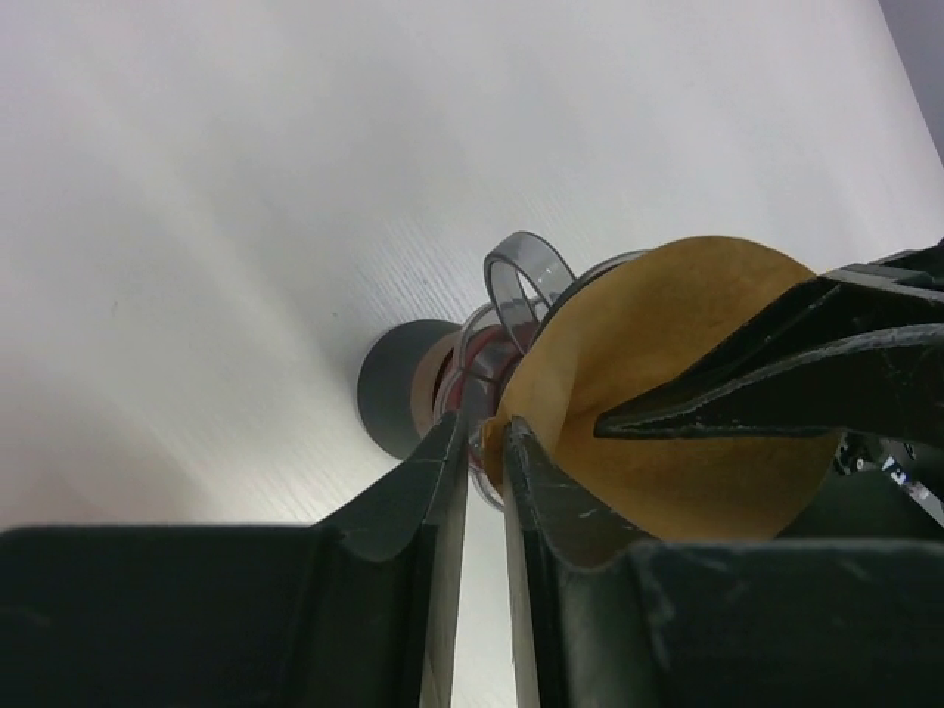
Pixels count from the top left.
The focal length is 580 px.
Measured at the fingertips, my distance to the brown paper coffee filter seen at (664, 354) is 68 mm.
